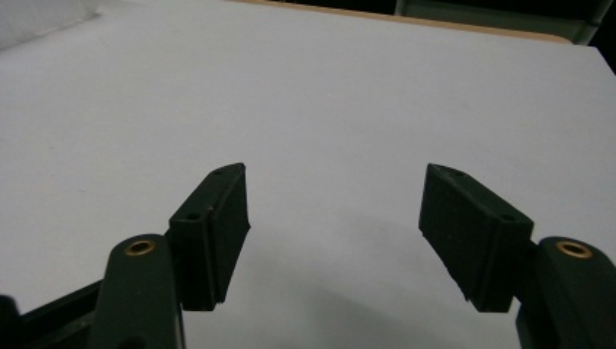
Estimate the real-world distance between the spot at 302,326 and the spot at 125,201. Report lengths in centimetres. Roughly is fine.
12 cm.
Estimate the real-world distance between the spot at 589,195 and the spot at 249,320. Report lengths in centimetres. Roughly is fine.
21 cm.
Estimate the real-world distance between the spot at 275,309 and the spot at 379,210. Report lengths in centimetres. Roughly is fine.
8 cm.
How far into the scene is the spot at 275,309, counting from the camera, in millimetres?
139 mm.
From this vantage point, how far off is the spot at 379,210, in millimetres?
180 mm.
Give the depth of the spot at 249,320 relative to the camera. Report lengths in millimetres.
135 mm.
